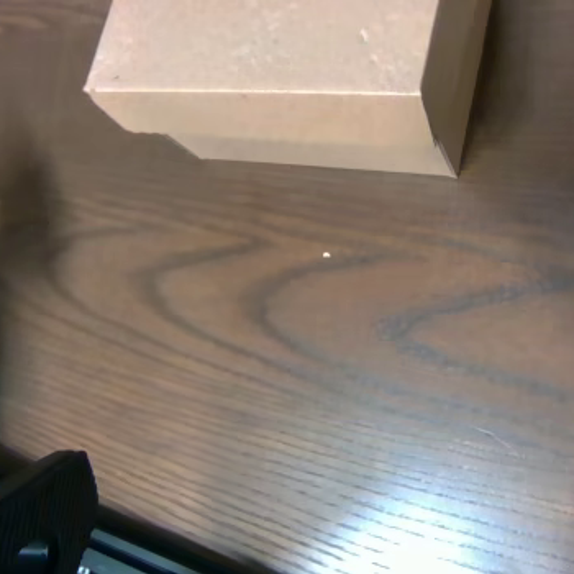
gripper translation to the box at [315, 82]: left by 0 inches; up by 2 inches; forward by 7 inches
